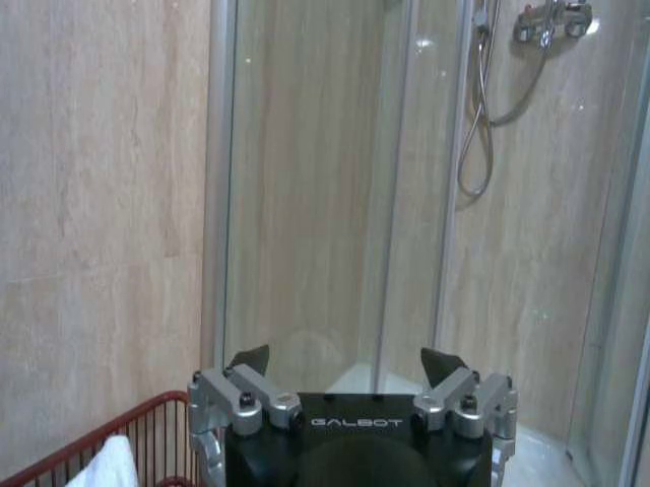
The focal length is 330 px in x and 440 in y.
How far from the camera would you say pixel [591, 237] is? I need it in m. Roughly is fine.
0.99 m
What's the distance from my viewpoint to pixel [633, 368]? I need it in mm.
942 mm
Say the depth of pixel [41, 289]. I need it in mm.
428 mm
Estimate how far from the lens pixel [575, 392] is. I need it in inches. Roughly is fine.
40 in
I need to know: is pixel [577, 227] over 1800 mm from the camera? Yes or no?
no
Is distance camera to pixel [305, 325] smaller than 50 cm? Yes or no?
no
